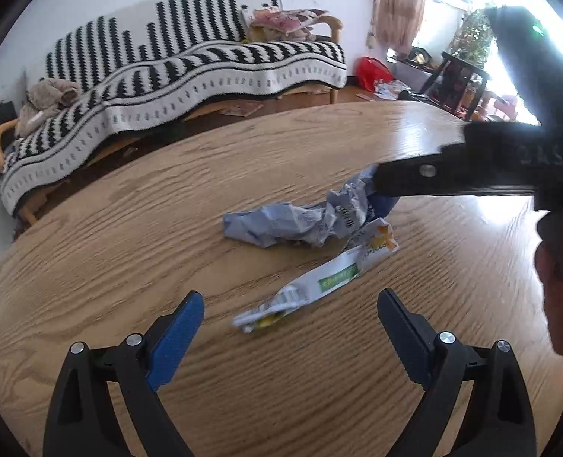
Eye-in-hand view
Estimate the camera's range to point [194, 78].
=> 62.4cm
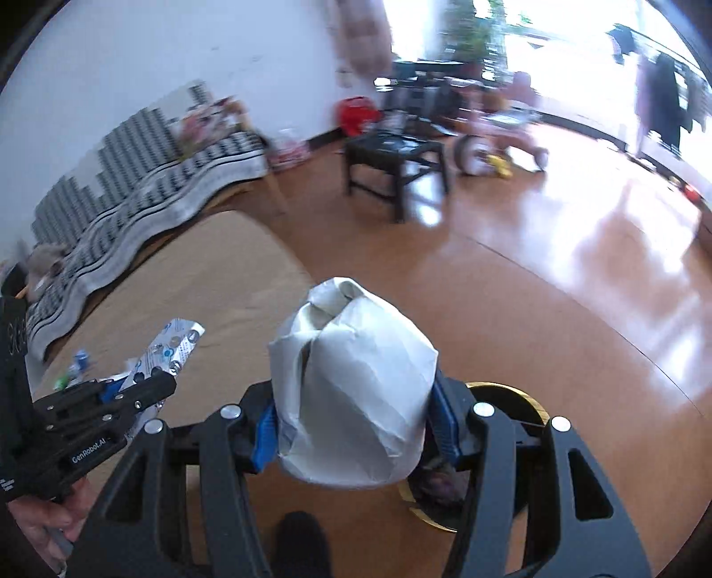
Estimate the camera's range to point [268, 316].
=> 32.1cm
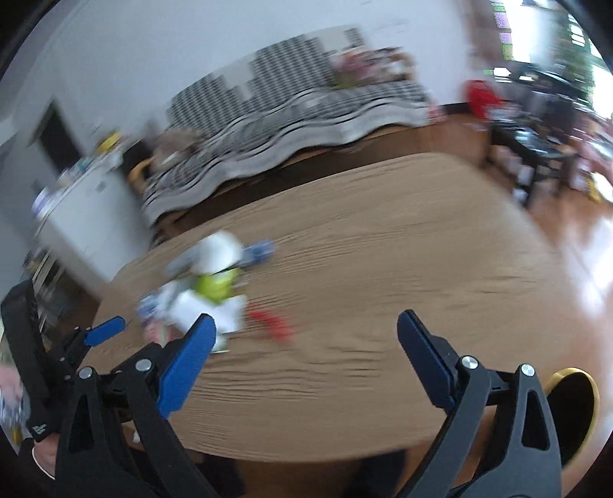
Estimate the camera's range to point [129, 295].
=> 54.2cm
